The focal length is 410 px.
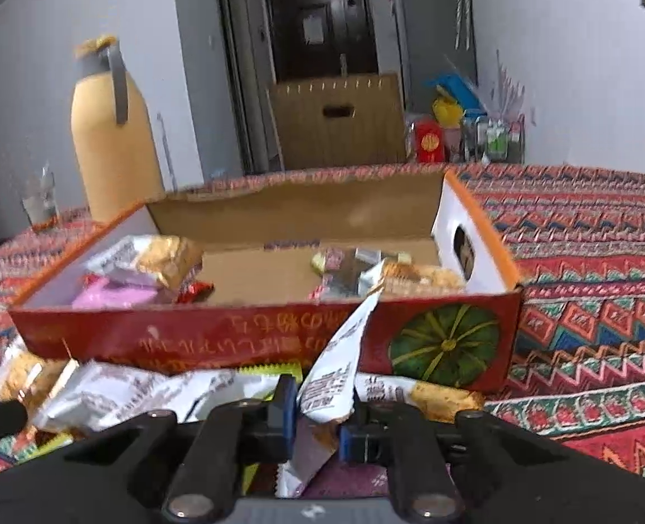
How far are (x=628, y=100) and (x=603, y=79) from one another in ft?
0.537

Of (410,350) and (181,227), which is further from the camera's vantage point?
(181,227)

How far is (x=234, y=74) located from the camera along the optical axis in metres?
3.494

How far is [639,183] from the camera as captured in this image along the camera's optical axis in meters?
0.551

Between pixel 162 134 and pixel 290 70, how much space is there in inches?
92.13

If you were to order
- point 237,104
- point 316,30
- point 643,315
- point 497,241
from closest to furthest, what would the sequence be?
point 497,241
point 643,315
point 237,104
point 316,30

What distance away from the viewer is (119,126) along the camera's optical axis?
568mm

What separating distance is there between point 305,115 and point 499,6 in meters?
1.577

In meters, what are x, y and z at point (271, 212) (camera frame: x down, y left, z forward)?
(-0.051, 0.051, 0.419)

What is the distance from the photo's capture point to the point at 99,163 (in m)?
0.584

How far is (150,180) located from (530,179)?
2.016 feet

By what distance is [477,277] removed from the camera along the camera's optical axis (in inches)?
9.98

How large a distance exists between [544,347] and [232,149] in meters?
3.438

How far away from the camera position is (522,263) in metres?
0.349

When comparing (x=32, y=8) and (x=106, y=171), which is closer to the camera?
(x=106, y=171)

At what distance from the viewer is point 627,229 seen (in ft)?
1.294

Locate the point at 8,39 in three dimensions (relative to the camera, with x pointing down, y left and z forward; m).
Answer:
(-1.951, 2.634, 2.370)

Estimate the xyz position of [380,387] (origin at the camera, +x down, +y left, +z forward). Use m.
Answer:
(0.062, -0.029, 0.198)

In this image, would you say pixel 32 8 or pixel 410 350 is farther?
pixel 32 8

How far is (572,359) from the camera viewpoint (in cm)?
22.6

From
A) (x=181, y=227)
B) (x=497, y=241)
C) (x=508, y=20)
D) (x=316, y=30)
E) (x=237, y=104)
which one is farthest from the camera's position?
(x=316, y=30)

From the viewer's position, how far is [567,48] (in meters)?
1.166

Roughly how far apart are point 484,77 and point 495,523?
2930 mm
